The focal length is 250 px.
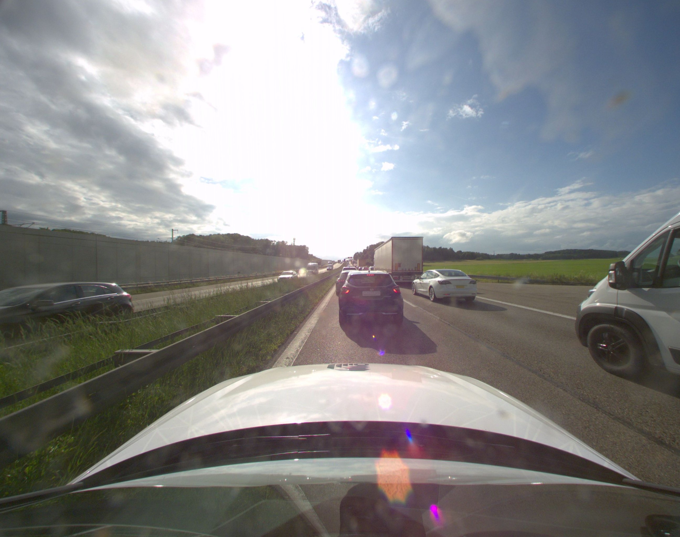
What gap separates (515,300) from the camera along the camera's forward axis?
11006mm

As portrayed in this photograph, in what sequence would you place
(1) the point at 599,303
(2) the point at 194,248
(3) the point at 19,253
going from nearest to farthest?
(1) the point at 599,303 < (3) the point at 19,253 < (2) the point at 194,248

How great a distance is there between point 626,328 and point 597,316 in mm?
493

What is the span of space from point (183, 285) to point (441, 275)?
28.6m

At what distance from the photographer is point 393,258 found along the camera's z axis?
69.4ft

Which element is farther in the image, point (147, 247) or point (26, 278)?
point (147, 247)

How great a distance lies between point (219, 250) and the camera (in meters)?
49.5

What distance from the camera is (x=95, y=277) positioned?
24917 mm

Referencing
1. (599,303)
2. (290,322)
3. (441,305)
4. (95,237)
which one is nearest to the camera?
(599,303)

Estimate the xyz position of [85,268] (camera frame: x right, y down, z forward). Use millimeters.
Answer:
(-24524, 148, 24098)

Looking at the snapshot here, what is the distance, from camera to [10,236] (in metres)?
18.7

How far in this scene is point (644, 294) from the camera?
317cm

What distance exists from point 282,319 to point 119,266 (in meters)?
31.3

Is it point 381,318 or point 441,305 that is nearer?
point 381,318

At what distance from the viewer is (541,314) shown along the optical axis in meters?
7.85

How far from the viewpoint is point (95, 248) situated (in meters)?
25.1

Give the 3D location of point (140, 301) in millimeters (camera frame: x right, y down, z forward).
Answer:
(-4223, 695, 5268)

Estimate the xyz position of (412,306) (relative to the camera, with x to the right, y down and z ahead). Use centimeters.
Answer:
(262, 152, 987)

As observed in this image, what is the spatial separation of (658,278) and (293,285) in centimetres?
1009

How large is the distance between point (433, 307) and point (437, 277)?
2.12m

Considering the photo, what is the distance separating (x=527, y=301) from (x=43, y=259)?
33.9 metres

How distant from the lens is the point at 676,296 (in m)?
2.86

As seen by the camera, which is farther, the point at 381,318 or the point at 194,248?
the point at 194,248
